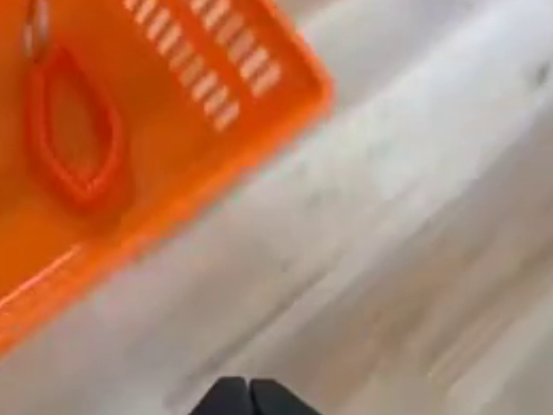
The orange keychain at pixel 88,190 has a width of 0.032 metres.
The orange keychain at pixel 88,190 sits 0.240 metres from the camera.
